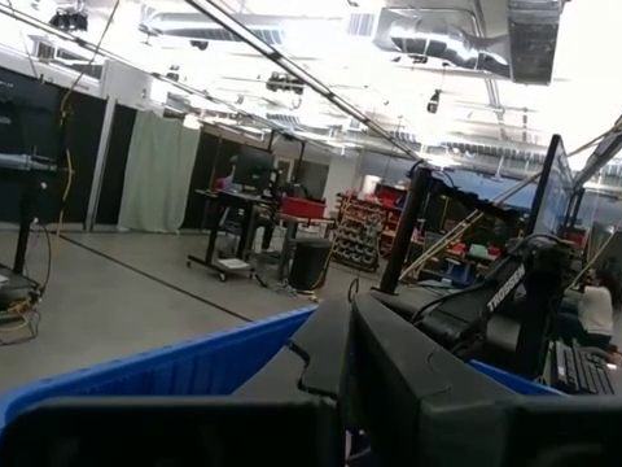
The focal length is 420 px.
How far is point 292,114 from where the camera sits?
20.585 feet

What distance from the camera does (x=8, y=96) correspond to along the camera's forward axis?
10.111ft

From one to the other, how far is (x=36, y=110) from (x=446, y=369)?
3.931 meters

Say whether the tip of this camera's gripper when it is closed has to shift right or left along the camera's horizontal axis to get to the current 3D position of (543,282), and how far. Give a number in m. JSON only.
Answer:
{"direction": "right", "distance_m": 0.374}

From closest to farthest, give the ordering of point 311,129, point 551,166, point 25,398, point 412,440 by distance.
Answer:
point 412,440, point 25,398, point 551,166, point 311,129

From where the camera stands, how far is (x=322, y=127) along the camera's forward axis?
623.5 cm

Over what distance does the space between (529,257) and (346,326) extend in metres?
0.631

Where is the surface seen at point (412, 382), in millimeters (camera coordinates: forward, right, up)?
(62, 15, -22)

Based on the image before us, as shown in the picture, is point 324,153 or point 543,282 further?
point 324,153

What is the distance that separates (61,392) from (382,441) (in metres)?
0.377

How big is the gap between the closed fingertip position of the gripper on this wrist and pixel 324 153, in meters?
6.330

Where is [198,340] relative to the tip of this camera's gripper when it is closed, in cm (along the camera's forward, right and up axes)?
(40.9, -14.9, -11.2)

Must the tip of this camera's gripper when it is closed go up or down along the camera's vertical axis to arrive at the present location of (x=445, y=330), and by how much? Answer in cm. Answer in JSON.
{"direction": "down", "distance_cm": 10.6}

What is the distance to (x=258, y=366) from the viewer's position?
0.614 metres

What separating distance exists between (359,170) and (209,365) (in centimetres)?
585.3

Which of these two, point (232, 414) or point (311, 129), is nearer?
point (232, 414)

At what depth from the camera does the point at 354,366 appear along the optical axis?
0.091m

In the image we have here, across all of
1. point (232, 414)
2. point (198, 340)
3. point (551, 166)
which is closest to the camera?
point (232, 414)

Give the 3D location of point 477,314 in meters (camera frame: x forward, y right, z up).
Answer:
(0.555, 0.221, -0.108)

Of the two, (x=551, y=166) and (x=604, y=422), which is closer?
(x=604, y=422)

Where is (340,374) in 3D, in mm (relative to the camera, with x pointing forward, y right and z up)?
(65, 4, -22)

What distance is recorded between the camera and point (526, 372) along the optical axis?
2.365 ft

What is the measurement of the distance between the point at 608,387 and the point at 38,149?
3.822 metres

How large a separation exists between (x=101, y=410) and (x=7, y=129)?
152.55 inches

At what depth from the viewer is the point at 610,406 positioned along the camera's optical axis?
0.035 meters

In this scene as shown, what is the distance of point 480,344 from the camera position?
543 mm

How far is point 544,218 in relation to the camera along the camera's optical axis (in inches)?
46.21
